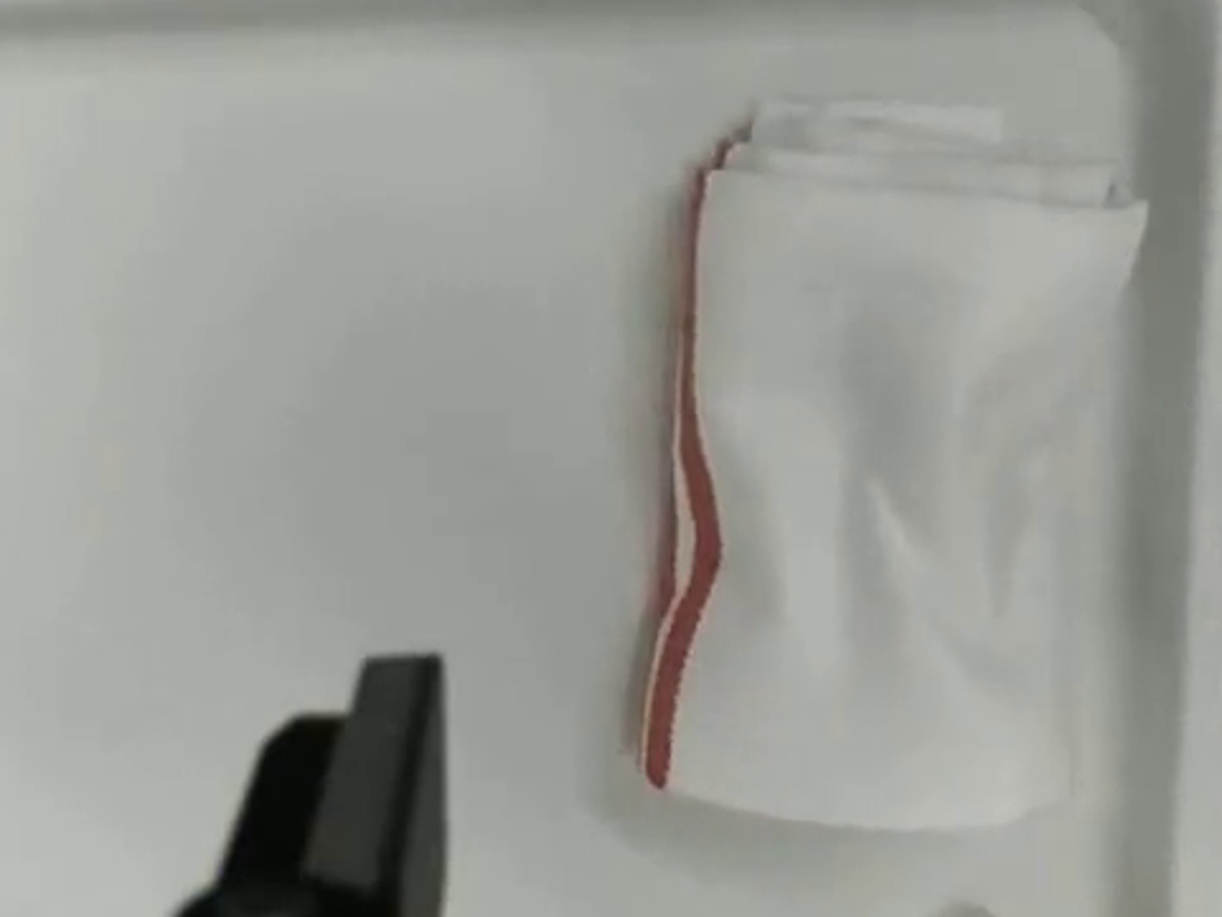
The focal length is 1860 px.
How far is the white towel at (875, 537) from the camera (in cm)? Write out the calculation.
Physical size: about 16.6 cm
Opposite edges: (838, 825), (931, 109)
Size in pixels = sqrt((931 - 838)^2 + (825 - 109)^2) = 722 px
Depth = focal length * physical size / size in pixels = 1860 * 16.6 / 722 = 42.8 cm
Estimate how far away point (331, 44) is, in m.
0.412
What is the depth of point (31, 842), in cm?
45.2
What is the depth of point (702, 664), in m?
0.437
